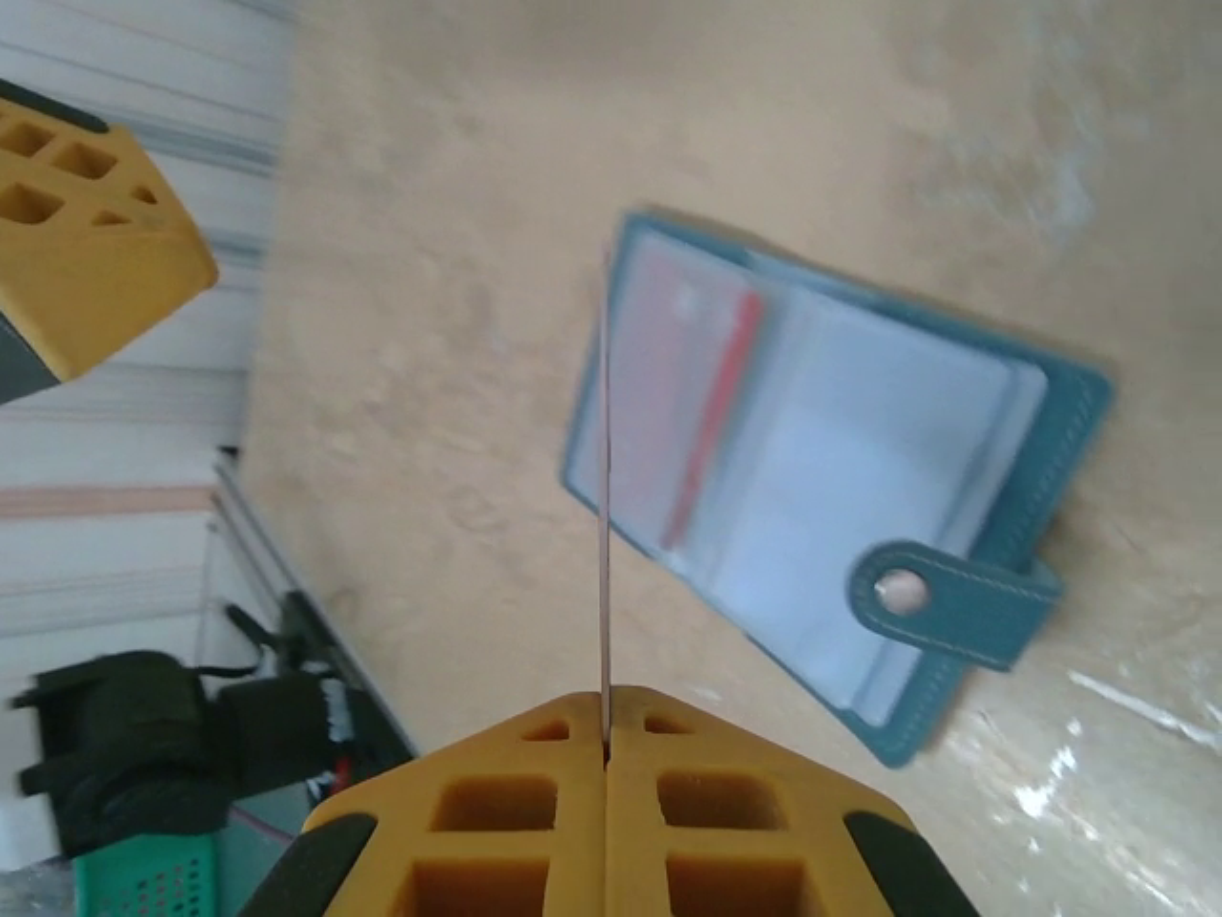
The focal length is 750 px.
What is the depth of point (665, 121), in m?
0.251
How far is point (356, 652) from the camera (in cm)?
44.8
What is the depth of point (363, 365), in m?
0.432
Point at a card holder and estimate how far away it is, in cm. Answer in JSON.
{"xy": [842, 457], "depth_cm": 19.6}
